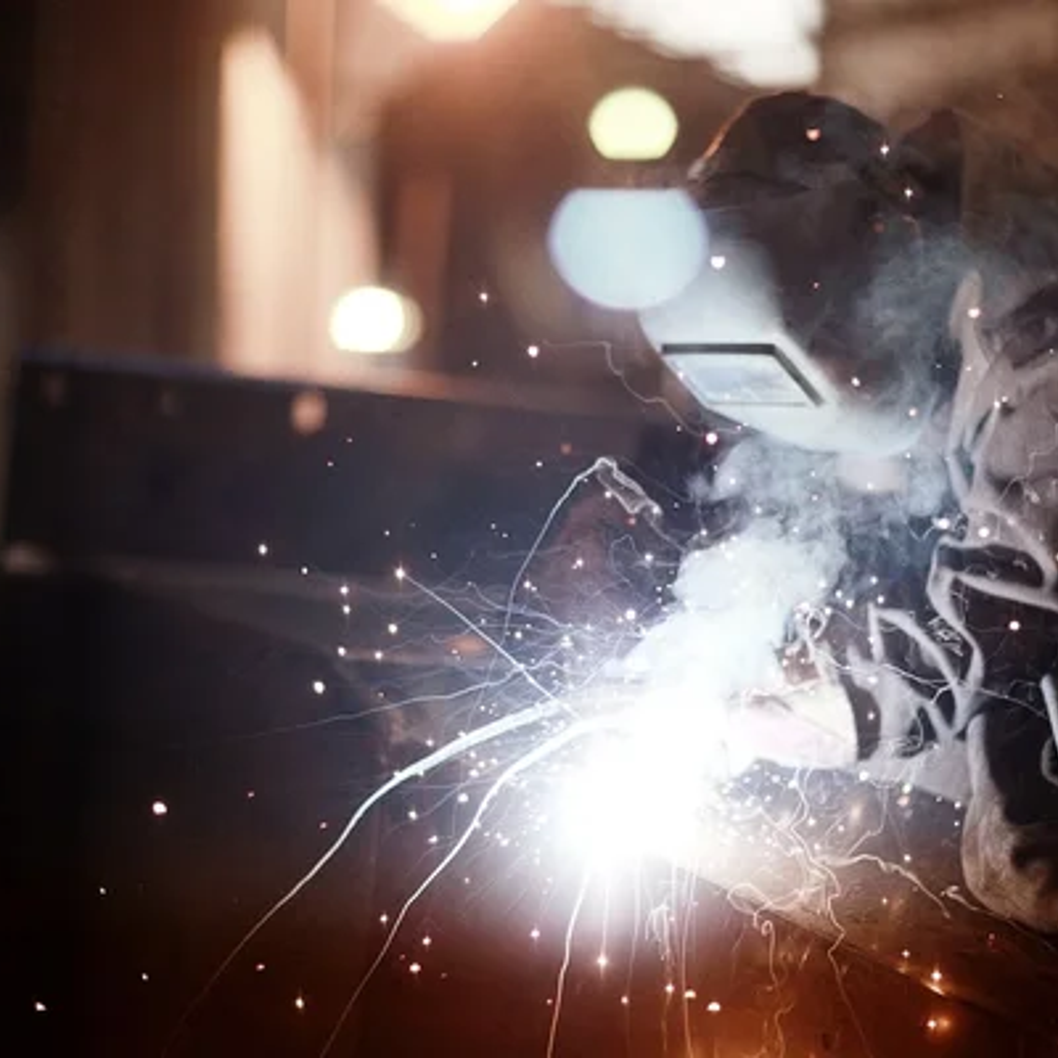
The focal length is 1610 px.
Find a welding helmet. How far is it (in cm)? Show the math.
Position in the image: (818, 279)
Endpoints: (805, 448), (831, 99)
Span in pixels = sqrt((831 - 805)^2 + (448 - 99)^2) = 350 px
Physical span: about 31.0 cm
Depth = focal length * physical span / span in pixels = 1610 * 31.0 / 350 = 142.6 cm
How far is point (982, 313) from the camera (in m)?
1.402
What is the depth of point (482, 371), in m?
1.475
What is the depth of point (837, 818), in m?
1.431
